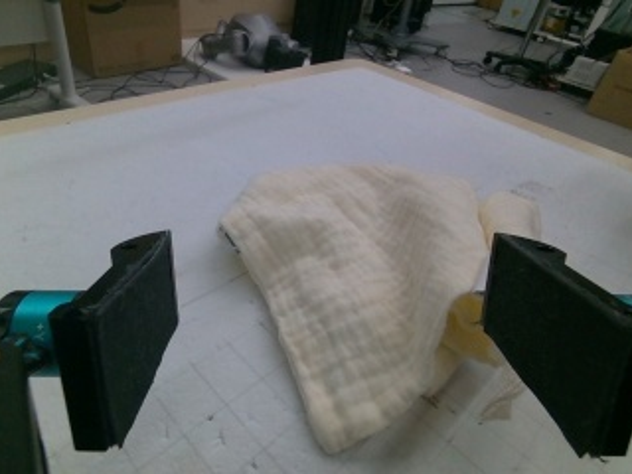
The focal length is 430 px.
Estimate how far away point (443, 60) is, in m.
3.219
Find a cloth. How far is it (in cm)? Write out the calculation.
Position in the image: (364, 287)
Endpoints: (275, 325), (481, 233)
Size in pixels = √((481 - 275)² + (325 - 233)²) = 226 px
Physical size ≈ 10.2 cm
Depth = focal length × physical size / size in pixels = 430 × 10.2 / 226 = 19.4 cm
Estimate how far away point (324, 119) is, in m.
0.428
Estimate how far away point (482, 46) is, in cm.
374.3
